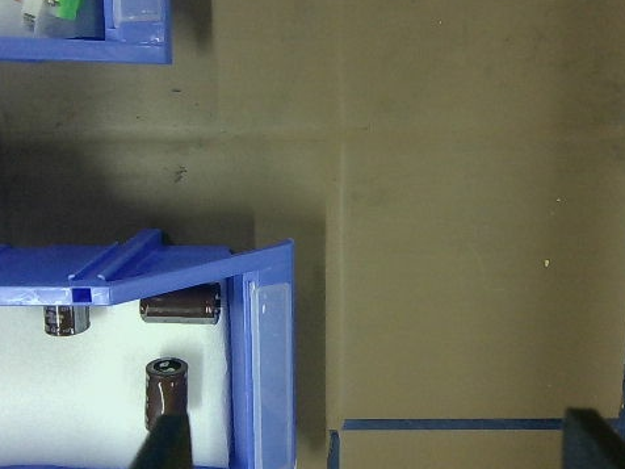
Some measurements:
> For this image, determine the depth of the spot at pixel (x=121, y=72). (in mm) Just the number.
442
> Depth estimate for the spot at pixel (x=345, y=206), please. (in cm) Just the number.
46.1
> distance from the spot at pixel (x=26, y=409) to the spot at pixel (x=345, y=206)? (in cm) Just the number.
29.2
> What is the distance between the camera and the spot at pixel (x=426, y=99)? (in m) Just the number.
0.439
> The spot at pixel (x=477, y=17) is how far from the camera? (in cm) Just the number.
42.4
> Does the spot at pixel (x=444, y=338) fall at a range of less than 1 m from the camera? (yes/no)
yes
